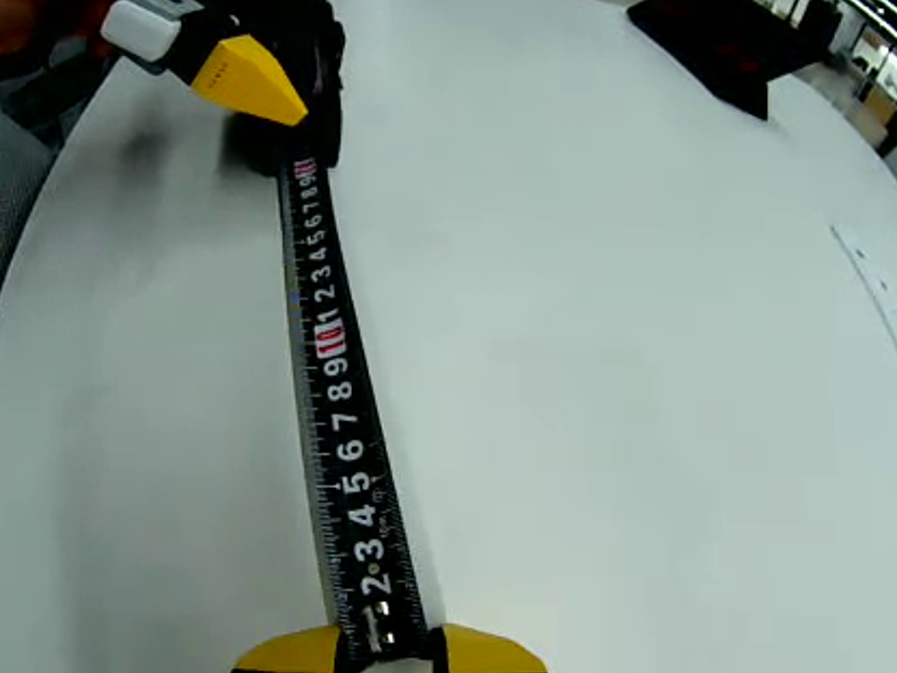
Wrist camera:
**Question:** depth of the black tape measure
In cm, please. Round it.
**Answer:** roughly 12 cm

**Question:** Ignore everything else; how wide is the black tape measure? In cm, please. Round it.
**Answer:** roughly 2 cm

